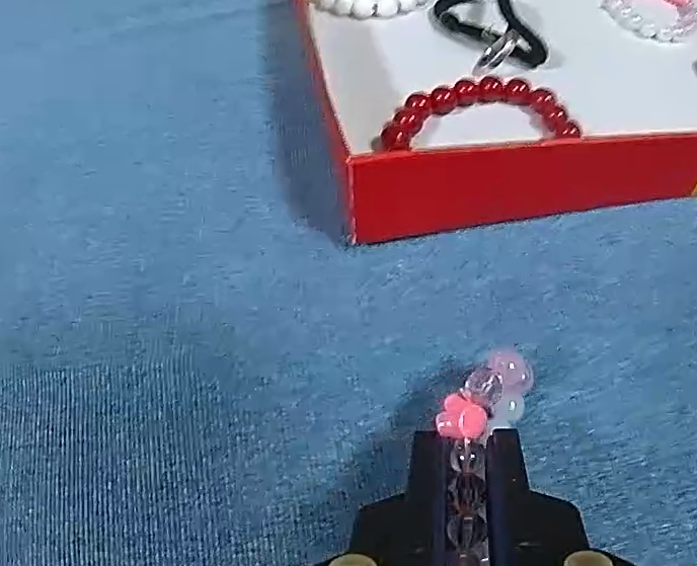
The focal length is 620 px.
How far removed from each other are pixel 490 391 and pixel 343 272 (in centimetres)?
5.4

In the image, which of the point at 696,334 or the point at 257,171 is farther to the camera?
the point at 257,171

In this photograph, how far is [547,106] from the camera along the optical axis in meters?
0.198

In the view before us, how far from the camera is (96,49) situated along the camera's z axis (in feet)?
0.865

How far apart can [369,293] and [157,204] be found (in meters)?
0.077

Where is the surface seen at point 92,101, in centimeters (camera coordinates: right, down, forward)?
(-10.7, -7.3, 23.4)

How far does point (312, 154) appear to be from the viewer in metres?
0.203

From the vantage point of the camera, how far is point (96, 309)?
0.167m

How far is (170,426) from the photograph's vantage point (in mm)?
144

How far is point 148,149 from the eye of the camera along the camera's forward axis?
210 millimetres

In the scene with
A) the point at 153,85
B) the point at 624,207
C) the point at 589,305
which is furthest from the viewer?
the point at 153,85

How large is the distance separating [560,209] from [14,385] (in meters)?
0.165

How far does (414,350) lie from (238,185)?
0.081m

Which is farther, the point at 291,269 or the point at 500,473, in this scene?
the point at 291,269

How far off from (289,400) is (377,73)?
0.135 metres

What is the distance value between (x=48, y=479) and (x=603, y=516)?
132 millimetres

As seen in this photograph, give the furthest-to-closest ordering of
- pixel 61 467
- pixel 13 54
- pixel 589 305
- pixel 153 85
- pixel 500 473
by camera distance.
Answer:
1. pixel 13 54
2. pixel 153 85
3. pixel 589 305
4. pixel 61 467
5. pixel 500 473

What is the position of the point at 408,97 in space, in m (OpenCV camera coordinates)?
(0.019, -0.062, 0.201)

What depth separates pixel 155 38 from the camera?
263mm

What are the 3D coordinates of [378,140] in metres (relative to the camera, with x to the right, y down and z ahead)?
(0.009, -0.047, 0.200)

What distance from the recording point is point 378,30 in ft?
0.808

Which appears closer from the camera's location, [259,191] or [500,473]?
[500,473]

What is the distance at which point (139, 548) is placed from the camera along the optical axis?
0.126 metres
